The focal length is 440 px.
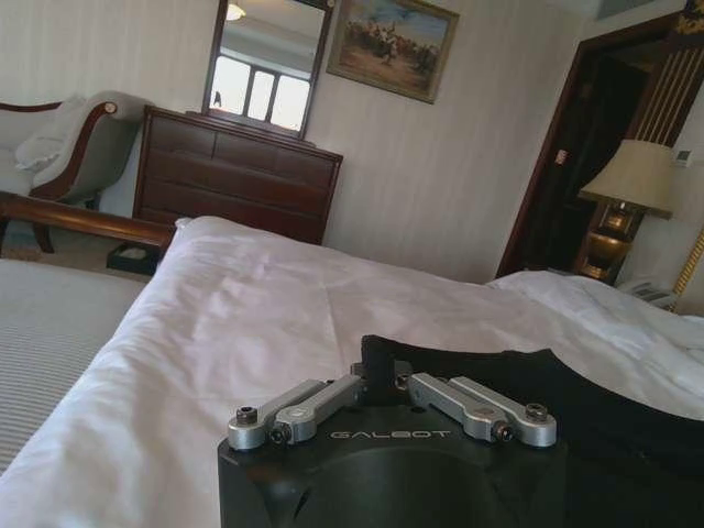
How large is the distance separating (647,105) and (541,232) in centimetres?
117.1

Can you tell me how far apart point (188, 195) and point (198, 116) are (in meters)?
0.489

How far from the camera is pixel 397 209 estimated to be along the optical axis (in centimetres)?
333.7

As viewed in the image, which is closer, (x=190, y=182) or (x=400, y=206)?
(x=190, y=182)

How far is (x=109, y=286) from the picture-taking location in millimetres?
1089

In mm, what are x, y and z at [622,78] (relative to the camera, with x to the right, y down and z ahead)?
(1904, -1366, 3064)

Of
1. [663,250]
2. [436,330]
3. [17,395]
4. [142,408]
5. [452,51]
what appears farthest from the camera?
[452,51]

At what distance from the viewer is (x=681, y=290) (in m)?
2.042

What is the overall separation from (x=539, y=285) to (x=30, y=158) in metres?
2.598

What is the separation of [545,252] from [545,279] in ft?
7.054

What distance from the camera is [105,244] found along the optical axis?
2.693 metres

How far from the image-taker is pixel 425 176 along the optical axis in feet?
10.819

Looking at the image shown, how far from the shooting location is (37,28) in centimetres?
262.1

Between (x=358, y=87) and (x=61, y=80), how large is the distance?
1907mm

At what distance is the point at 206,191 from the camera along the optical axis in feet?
8.532

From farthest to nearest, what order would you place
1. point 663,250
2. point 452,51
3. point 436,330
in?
1. point 452,51
2. point 663,250
3. point 436,330

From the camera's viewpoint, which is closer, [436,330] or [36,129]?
[436,330]

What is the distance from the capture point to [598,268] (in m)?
2.306

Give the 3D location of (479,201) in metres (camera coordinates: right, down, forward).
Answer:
(0.985, -0.542, 3.432)

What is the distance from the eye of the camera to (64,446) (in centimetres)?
37.7

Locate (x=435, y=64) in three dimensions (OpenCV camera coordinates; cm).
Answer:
(57.0, -145.9, 305.7)

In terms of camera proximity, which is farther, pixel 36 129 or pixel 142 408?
pixel 36 129

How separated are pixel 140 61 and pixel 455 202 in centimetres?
240.4
